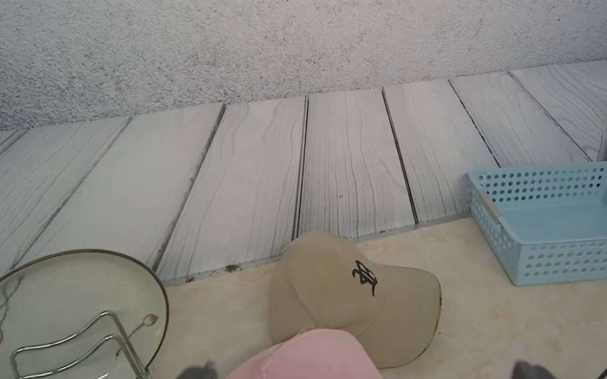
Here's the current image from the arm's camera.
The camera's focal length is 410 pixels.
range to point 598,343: 0.503 m.
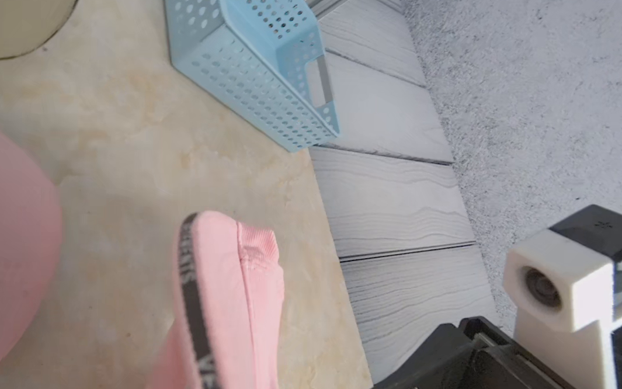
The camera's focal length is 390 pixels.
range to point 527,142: 0.655 m.
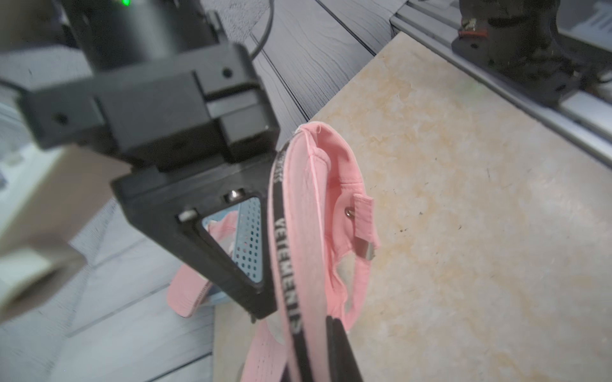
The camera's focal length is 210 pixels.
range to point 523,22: 0.252 m.
